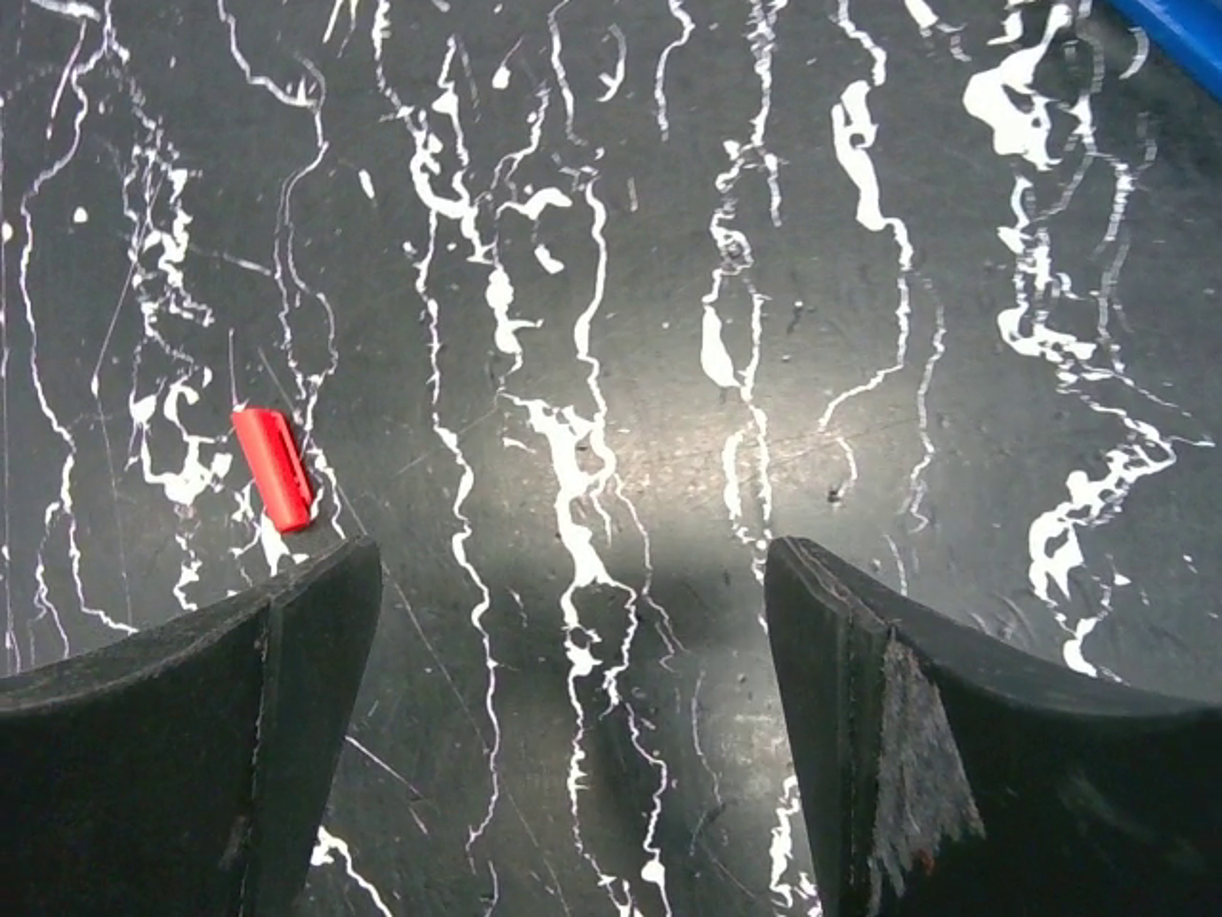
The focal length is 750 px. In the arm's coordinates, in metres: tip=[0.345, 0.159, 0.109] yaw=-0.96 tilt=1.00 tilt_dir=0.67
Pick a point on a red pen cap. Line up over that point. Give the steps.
Red pen cap: pixel (264, 434)
Going straight down, the gripper lands at: (606, 550)
Error right in the image ≈ -0.109 m
Error up in the image ≈ 0.037 m
Image right, in the arm's axes = (cos(yaw), sin(yaw)) = (cos(-0.96), sin(-0.96)) = (0.574, -0.819)
Image up, in the arm's axes = (-sin(yaw), cos(yaw)) = (0.819, 0.574)
Move = error right · image right + error up · image up = -0.109 · (0.574, -0.819) + 0.037 · (0.819, 0.574) = (-0.032, 0.111) m
New position = tip + move = (0.345, 0.159) + (-0.032, 0.111) = (0.313, 0.270) m
Distance to move = √((-0.032)² + 0.111²) = 0.116 m
Lined up to begin with (within 0.02 m)? 0.116 ≥ 0.02, so no
